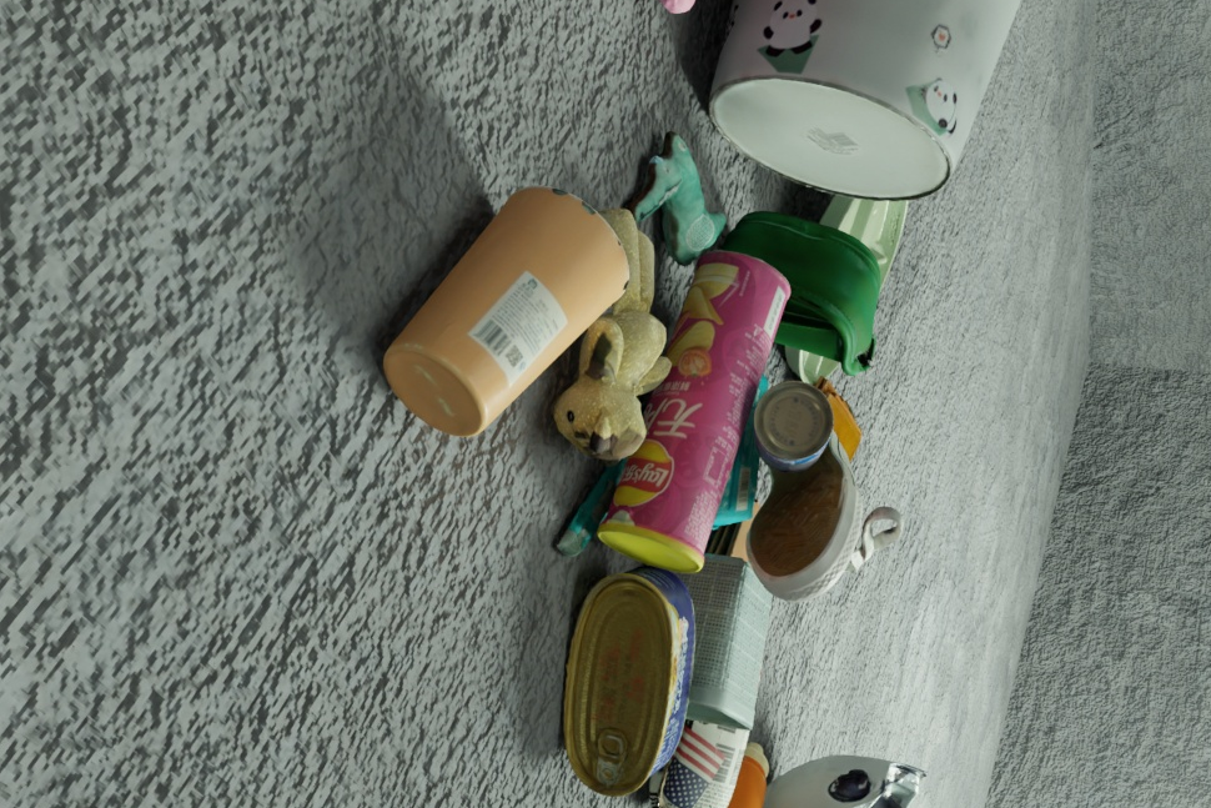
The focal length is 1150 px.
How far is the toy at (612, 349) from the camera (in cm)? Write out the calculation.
Edge pixels: (647, 236), (592, 457)
Actual span ≈ 13.9 cm
Span in the image = √((647 - 592)² + (457 - 236)²) = 228 px
Depth = focal length × actual span / span in the image = 1150 × 13.9 / 228 = 70.1 cm
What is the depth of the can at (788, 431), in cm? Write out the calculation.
Edge pixels: (792, 380), (792, 472)
Actual span ≈ 6.5 cm
Span in the image = 472 - 380 = 92 px
Depth = focal length × actual span / span in the image = 1150 × 6.5 / 92 = 81.2 cm
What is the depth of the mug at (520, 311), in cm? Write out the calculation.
Edge pixels: (406, 408), (600, 214)
Actual span ≈ 13.8 cm
Span in the image = √((600 - 406)² + (408 - 214)²) = 274 px
Depth = focal length × actual span / span in the image = 1150 × 13.8 / 274 = 57.9 cm
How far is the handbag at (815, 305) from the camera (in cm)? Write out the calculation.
Edge pixels: (720, 247), (876, 312)
Actual span ≈ 13.0 cm
Span in the image = √((876 - 720)² + (312 - 247)²) = 169 px
Depth = focal length × actual span / span in the image = 1150 × 13.0 / 169 = 88.5 cm
